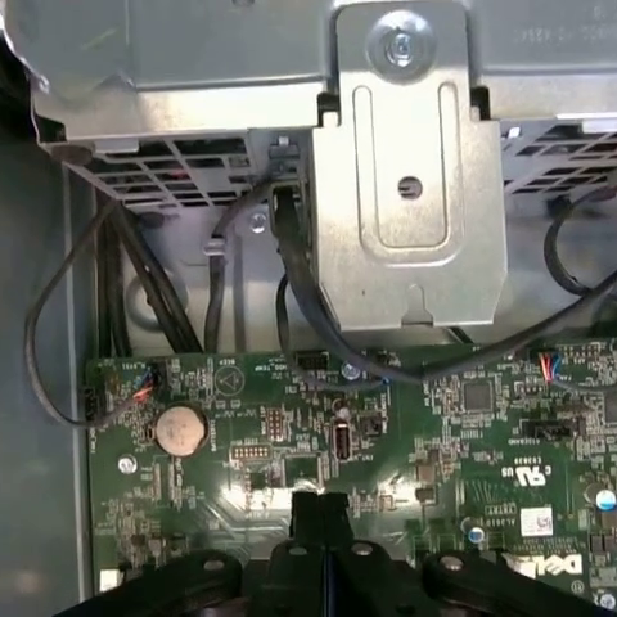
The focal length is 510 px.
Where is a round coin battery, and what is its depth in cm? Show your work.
Pixel: (181, 429)
Edges: (164, 450), (194, 410)
Apparent size = √((194 − 164)² + (450 − 410)²) = 50 px
Real size ≈ 2.0 cm
Distance from the camera = focal length × real size / apparent size = 510 × 2.0 / 50 = 20.4 cm
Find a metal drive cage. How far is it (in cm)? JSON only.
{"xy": [410, 169], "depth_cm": 13.0}
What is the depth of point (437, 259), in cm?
12.9
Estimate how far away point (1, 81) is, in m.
0.13
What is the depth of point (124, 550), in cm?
21.1
